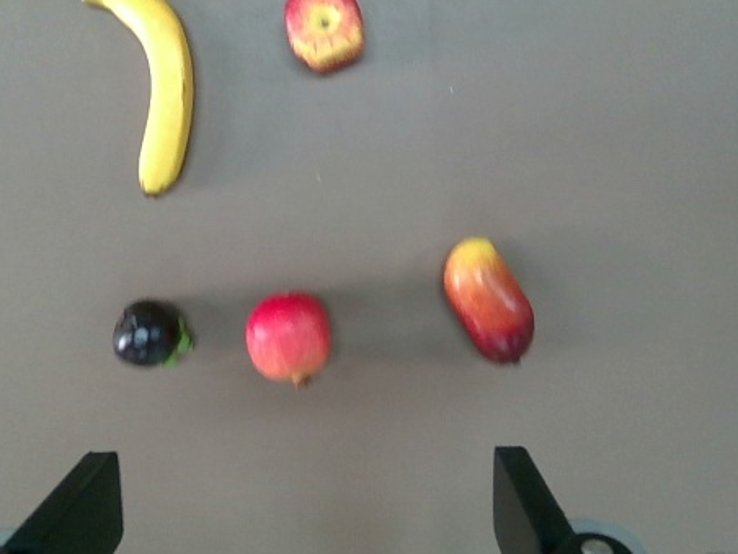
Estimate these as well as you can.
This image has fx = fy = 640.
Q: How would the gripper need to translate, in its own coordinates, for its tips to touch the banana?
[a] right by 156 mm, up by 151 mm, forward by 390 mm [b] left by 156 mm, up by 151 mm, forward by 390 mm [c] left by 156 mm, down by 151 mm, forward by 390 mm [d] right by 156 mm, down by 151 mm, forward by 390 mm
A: b
